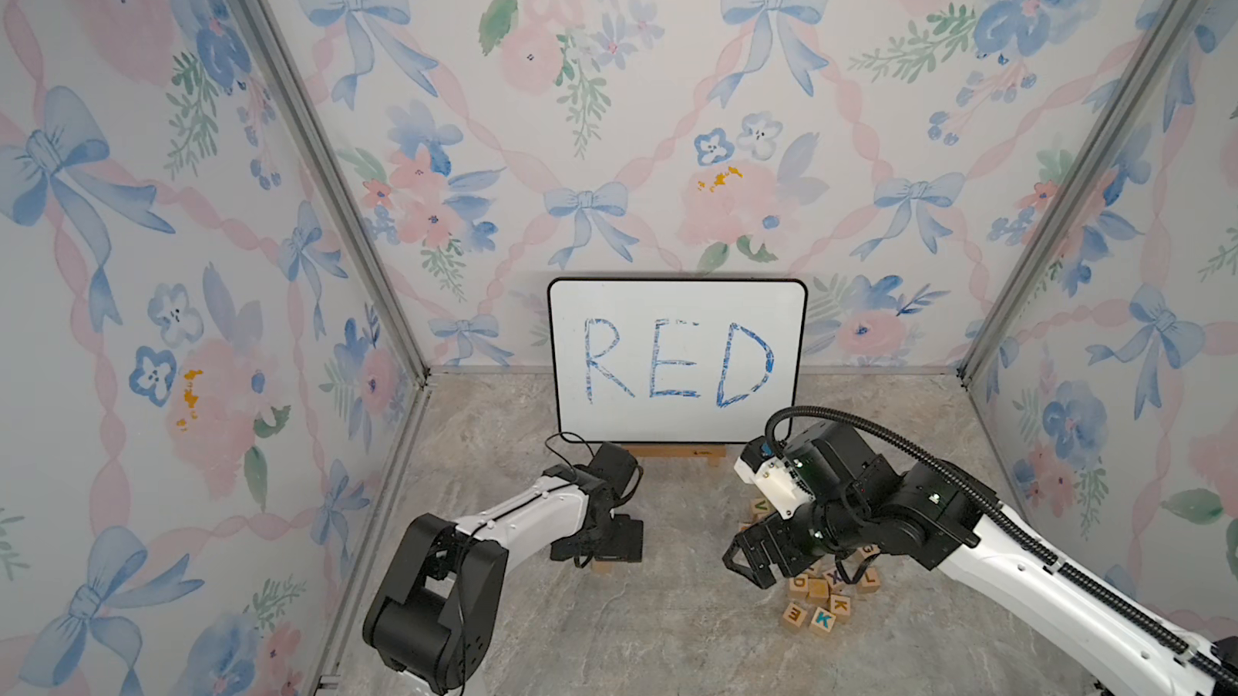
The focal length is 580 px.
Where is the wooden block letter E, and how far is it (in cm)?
(795, 615), 87.5 cm
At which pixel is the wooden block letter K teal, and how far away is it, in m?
(821, 622), 0.869 m
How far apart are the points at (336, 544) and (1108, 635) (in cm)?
103.5
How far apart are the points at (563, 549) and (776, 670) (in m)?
0.363
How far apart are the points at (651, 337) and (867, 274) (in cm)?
45.3
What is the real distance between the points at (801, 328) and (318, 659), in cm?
93.6
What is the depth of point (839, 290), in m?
1.124
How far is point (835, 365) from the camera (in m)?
1.267
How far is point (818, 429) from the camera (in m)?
0.557
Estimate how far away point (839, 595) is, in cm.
91.5
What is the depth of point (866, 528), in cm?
51.1
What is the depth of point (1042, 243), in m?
1.001
